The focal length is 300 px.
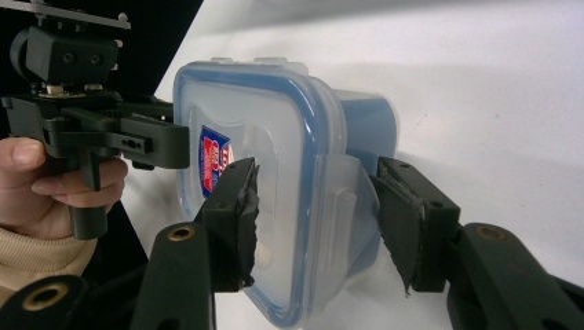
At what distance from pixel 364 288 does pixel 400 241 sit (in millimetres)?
63

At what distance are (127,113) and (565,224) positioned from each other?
0.803 feet

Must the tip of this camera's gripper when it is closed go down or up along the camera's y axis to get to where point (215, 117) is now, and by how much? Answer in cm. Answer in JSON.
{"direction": "up", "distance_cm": 2.8}

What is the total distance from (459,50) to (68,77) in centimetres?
24.6

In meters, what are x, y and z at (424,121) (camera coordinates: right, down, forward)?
(0.063, -0.020, 0.140)

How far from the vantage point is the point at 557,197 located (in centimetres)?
9.9

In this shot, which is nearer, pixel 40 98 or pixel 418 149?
pixel 418 149

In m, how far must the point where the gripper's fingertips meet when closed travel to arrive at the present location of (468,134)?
0.070

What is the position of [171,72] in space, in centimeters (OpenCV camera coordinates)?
(-17.2, -13.3, 42.7)

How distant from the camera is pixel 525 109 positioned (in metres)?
0.114

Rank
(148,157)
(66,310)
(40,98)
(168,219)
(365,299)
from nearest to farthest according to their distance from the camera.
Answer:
(66,310) → (365,299) → (148,157) → (40,98) → (168,219)

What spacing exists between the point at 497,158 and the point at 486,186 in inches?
0.45

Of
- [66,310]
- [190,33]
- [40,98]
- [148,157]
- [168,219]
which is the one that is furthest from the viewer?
[190,33]

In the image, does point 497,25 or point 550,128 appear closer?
point 550,128

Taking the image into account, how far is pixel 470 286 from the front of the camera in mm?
62

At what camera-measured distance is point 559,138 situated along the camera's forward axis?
0.341ft

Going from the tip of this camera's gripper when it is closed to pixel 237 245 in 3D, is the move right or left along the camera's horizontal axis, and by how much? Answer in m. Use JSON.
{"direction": "left", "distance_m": 0.021}

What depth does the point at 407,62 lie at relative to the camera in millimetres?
159

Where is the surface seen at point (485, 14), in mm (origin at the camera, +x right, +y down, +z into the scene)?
(90, -70, 138)

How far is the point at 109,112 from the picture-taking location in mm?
205

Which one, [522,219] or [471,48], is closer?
[522,219]

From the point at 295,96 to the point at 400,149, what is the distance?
0.083 m

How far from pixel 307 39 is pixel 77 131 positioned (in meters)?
0.167

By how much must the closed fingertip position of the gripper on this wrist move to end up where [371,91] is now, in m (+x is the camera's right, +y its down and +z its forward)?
(0.036, -0.048, 0.056)

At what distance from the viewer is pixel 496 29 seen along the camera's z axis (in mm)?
132

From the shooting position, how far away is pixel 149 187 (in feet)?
1.086

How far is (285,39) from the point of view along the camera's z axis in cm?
25.3
